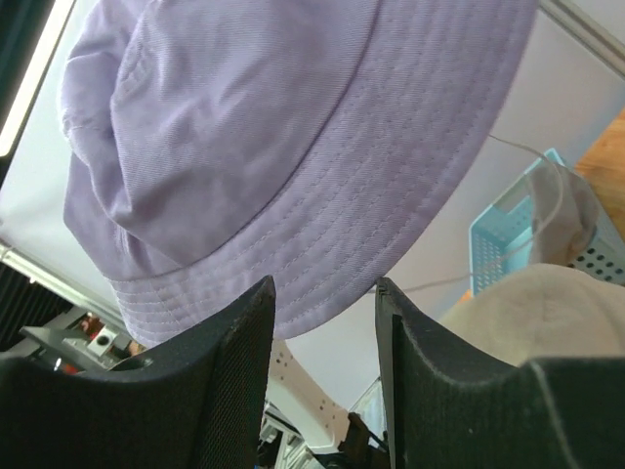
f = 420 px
Would a gripper entering from the left border of the photo reach the beige hat at pixel (607, 313) sooner than one entering from the right border?
Answer: No
In a top-to-bottom list of what's in the photo, would the brim at pixel (324, 186) be placed after the beige hat at pixel (607, 313)?
Answer: No
Which sideways nudge to the beige hat at pixel (607, 313) is the risky one with the brim at pixel (324, 186) nearby, left or right from the camera's view?
Answer: Left
